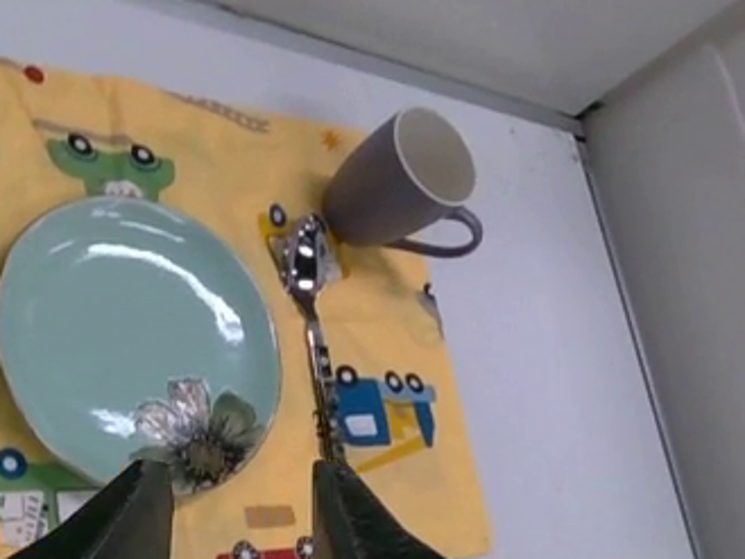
Operator: I'm curious how wide the mug at 408,179 is. I need it in mm. A rough figure will do. Just the number.
Robot: 107
Operator: Estimate depth: the plate at 136,342. I need it in mm. A rough figure will do. Just the number.
Robot: 559
Operator: How much distance lies between the mug at 408,179 and the plate at 136,342, point to point, in mm? A rough figure will do. Just the number.
Robot: 223
